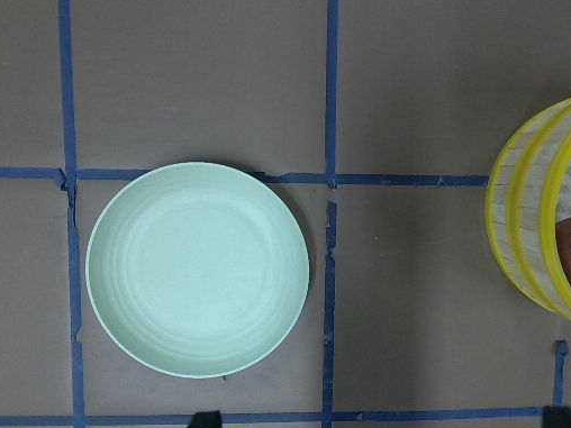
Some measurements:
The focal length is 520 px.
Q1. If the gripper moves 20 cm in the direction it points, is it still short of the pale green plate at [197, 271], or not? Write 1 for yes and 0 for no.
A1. 1

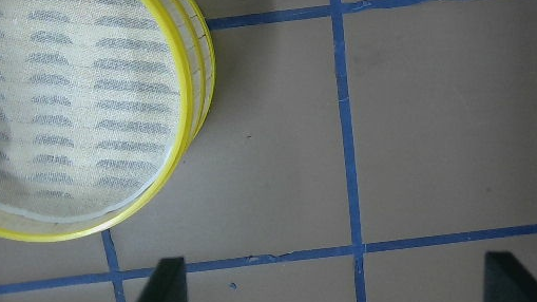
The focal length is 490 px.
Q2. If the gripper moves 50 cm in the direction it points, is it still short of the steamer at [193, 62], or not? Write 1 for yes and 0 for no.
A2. 0

